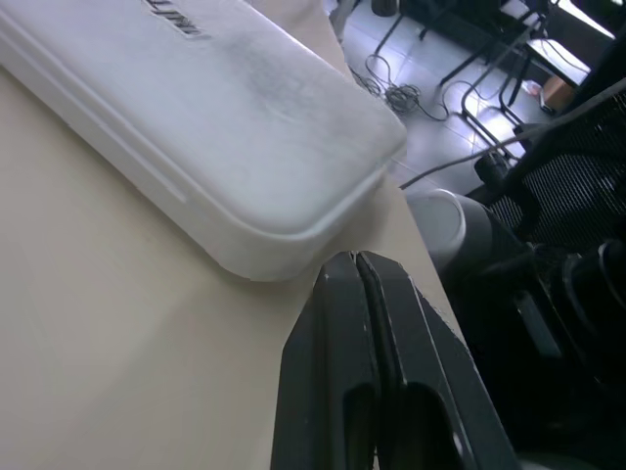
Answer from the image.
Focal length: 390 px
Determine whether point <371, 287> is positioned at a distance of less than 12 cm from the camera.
Yes
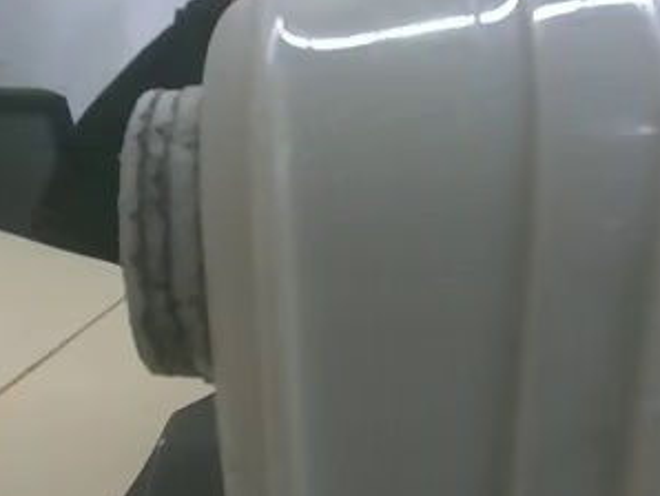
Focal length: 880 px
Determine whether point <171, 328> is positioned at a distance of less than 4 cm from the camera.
No
